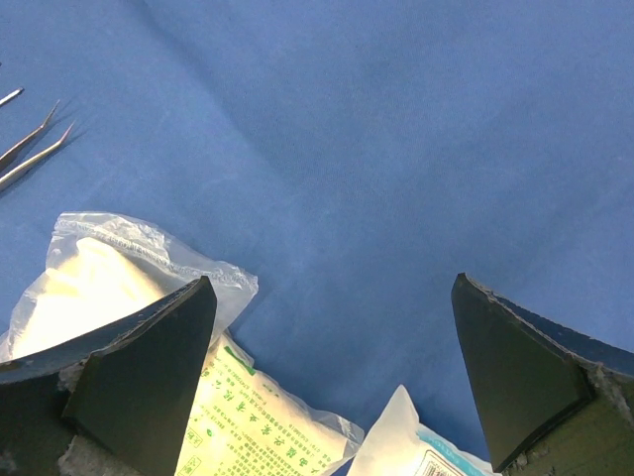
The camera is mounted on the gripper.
Before grasping the cloth at [374, 146], does the gripper need to go left? Answer yes or no.
Answer:
No
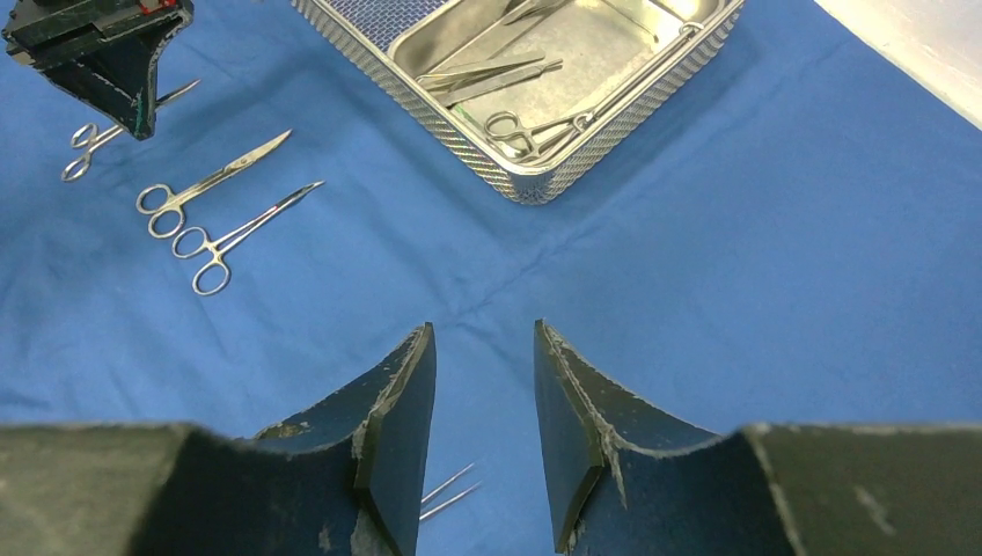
Before grasping the tray at [632, 45], does the gripper need to go left? Answer yes or no.
Answer:
No
